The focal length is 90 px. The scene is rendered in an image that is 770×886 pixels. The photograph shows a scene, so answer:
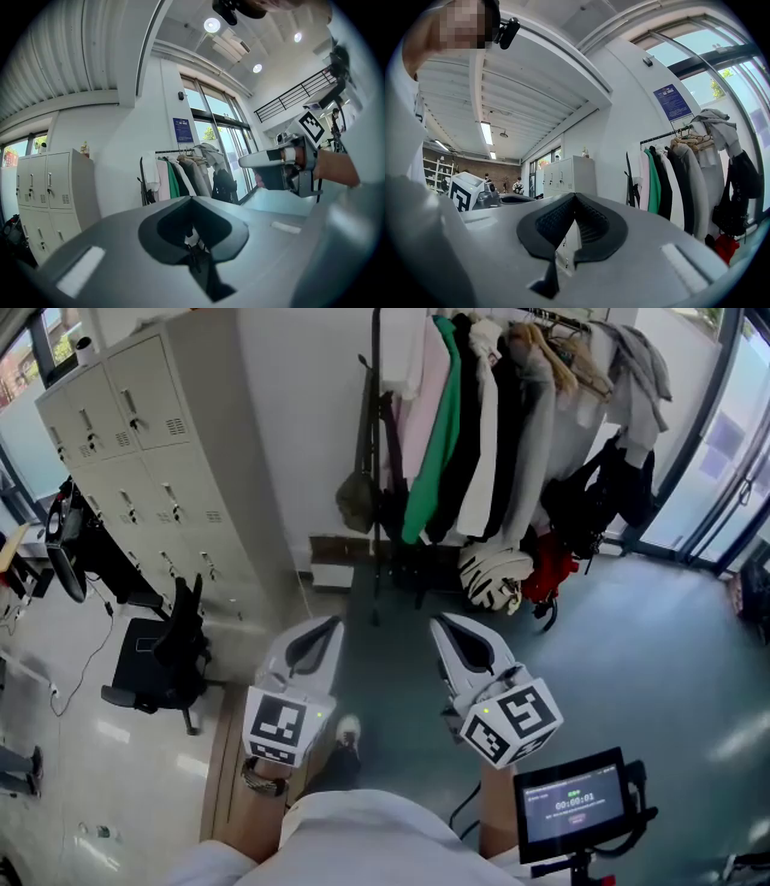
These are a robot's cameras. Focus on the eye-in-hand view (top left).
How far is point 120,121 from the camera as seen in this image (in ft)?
3.266

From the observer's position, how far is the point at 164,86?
1.595 m

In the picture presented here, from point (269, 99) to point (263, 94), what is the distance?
54.0cm

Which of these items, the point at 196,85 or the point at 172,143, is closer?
the point at 172,143

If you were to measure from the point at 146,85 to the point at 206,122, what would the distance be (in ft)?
5.695

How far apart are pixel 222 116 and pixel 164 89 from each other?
207.3cm

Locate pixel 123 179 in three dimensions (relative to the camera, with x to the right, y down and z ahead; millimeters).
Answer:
(-763, 290, 841)

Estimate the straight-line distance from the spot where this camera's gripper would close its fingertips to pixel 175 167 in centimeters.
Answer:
69.2

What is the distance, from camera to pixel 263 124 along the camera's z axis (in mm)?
4593

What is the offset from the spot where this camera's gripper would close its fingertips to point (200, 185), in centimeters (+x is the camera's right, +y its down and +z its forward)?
(7.3, 25.1, 73.4)

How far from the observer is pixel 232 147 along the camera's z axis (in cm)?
281.8

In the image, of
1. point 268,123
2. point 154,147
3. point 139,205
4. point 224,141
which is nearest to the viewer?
point 139,205

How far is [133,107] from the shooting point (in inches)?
44.98

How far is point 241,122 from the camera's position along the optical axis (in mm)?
3797

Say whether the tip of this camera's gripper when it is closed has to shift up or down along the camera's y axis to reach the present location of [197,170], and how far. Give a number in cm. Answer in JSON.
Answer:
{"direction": "down", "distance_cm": 12.0}

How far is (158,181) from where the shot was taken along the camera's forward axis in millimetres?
768

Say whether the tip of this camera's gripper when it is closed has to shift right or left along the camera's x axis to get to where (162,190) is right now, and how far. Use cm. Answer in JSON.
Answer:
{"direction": "left", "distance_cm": 23.7}

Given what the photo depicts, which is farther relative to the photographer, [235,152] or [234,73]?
[234,73]

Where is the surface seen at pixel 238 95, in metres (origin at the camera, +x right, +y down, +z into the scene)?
(2.786, -3.500, 4.572)

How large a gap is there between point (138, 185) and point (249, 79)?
7832 millimetres

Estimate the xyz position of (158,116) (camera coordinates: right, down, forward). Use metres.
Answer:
(-0.538, -0.582, 1.319)

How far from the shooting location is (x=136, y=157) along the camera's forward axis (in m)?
0.995

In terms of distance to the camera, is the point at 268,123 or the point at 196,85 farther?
the point at 268,123

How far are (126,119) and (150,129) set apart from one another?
0.361 m

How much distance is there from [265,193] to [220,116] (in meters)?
3.088

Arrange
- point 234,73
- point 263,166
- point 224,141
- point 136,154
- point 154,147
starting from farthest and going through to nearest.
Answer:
point 234,73, point 224,141, point 154,147, point 136,154, point 263,166

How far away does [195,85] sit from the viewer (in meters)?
3.000
